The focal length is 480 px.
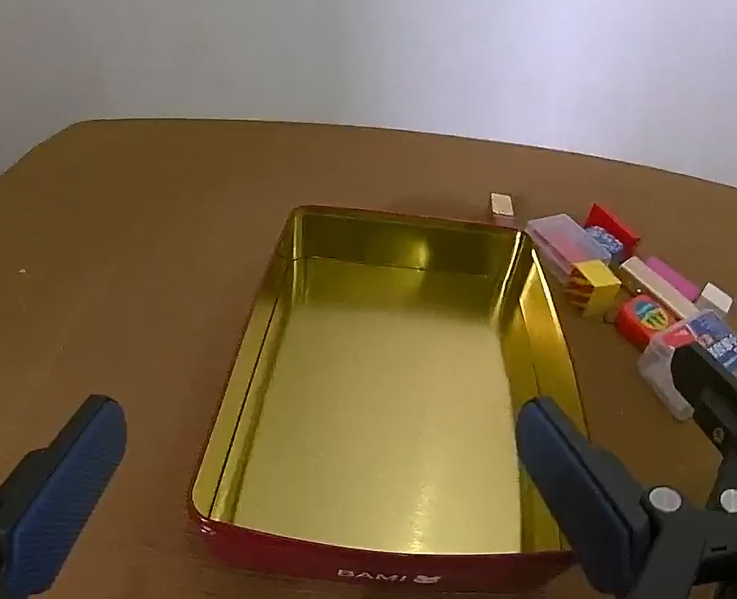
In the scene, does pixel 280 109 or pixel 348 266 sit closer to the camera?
pixel 348 266

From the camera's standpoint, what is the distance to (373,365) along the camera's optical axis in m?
0.307

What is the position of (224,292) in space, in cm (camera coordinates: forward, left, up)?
(34.6, 10.7, 0.4)

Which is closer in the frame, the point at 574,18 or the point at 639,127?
the point at 574,18

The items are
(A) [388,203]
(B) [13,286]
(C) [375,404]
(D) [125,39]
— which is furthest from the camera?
(D) [125,39]

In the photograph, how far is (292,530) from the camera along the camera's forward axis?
0.226 m

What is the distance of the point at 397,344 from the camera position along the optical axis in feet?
1.052

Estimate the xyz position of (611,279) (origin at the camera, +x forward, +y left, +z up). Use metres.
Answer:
(0.347, -0.194, 0.011)

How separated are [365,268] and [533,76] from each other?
0.371 m

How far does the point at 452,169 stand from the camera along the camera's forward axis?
1.677ft

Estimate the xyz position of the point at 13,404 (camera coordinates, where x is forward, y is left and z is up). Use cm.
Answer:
(25.2, 23.4, -7.8)

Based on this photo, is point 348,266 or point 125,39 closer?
point 348,266

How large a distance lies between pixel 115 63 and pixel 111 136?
0.121 metres

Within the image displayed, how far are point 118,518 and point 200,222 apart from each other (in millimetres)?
268

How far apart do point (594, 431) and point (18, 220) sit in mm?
535

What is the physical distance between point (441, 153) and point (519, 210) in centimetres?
12.7

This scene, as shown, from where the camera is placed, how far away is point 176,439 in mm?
258

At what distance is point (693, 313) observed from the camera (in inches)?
13.41

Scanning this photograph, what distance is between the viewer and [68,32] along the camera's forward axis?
48.7 centimetres

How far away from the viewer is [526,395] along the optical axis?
0.294m

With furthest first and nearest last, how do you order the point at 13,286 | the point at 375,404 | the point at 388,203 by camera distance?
the point at 388,203 > the point at 13,286 > the point at 375,404

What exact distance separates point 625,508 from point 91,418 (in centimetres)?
10.8

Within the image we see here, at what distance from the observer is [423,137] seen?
56.2cm
